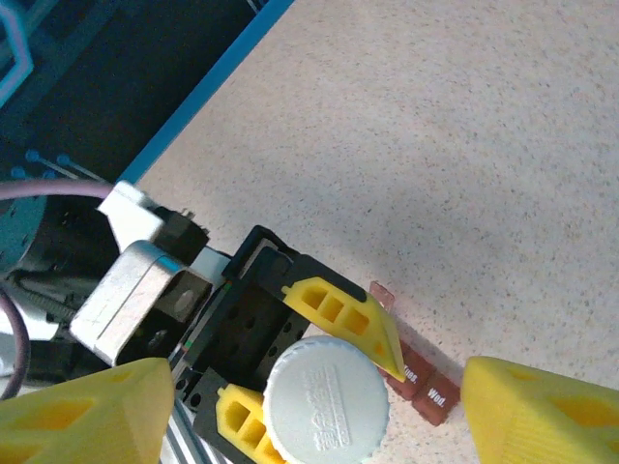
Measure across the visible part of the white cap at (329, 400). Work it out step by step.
True span: about 4.0 cm
Edges: (264, 400), (387, 400)
Span in the image = 387 - 264 = 123 px
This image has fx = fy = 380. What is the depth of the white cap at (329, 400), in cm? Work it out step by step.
Depth = focal length * true span / span in the image = 380 * 4.0 / 123 = 12.4 cm
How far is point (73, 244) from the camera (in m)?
0.19
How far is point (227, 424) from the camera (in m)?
0.17
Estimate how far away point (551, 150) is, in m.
0.37
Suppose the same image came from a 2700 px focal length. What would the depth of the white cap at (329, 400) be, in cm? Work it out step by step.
Depth = focal length * true span / span in the image = 2700 * 4.0 / 123 = 87.8 cm
